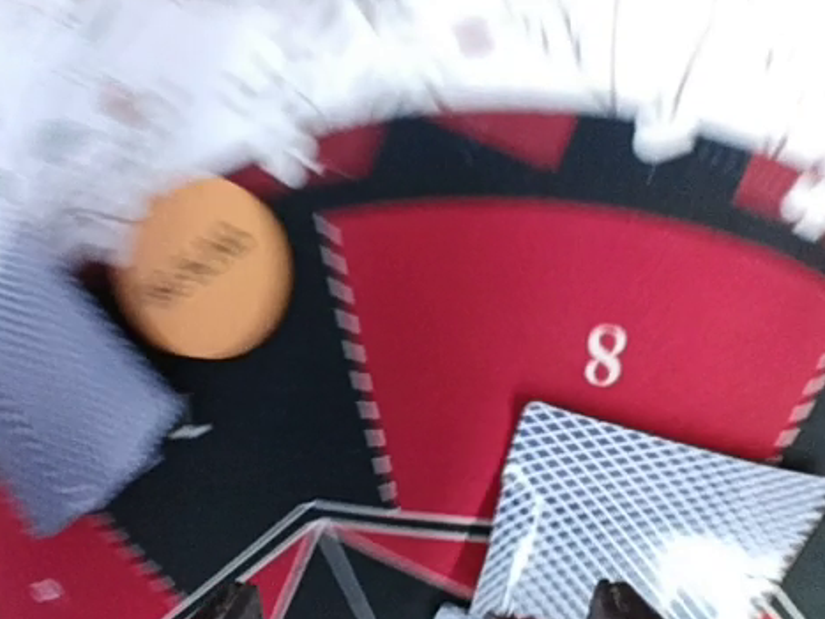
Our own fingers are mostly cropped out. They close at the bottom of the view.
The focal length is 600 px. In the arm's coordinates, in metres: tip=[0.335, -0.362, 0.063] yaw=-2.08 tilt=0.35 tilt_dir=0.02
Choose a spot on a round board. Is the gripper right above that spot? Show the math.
Round board: at (465, 290)
Where the gripper would land: (467, 477)
Error right in the image ≈ -0.001 m
Error up in the image ≈ 0.049 m
Image right, in the arm's axes = (cos(yaw), sin(yaw)) = (cos(-2.08), sin(-2.08)) = (-0.487, -0.873)
Image up, in the arm's axes = (-sin(yaw), cos(yaw)) = (0.873, -0.487)
Move = error right × image right + error up × image up = -0.001 × (-0.487, -0.873) + 0.049 × (0.873, -0.487) = (0.043, -0.023) m
Goal = tip + move = (0.335, -0.362) + (0.043, -0.023) = (0.378, -0.385) m
Length of the move = √(0.043² + (-0.023)²) = 0.049 m
Lined up (within 0.02 m)? 0.049 ≥ 0.02, so no
